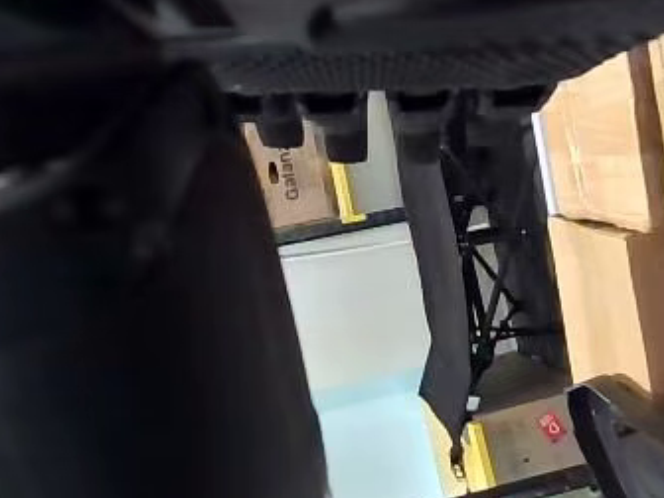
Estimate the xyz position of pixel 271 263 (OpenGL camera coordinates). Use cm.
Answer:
(-0.7, -0.2, -7.1)

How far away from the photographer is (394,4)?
0.197 feet

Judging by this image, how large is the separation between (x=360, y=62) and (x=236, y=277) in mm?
31

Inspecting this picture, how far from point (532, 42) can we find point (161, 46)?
1.64 inches

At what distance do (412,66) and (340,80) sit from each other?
1.0cm

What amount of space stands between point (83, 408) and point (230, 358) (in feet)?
0.051

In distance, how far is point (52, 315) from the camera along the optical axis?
5.0cm

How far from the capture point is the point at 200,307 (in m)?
0.060

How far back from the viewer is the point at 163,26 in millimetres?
60

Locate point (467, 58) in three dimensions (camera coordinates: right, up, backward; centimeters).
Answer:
(1.7, 2.4, -7.4)

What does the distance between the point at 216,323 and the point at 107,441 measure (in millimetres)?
15

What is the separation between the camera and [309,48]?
67mm

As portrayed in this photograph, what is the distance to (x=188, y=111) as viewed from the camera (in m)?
0.060

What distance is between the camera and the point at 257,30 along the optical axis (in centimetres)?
6.3

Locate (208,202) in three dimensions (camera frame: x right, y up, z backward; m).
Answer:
(-0.013, 0.005, -0.062)

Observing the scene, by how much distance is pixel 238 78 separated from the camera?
75 mm

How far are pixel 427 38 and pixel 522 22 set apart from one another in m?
0.010

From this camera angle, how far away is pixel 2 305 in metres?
0.049
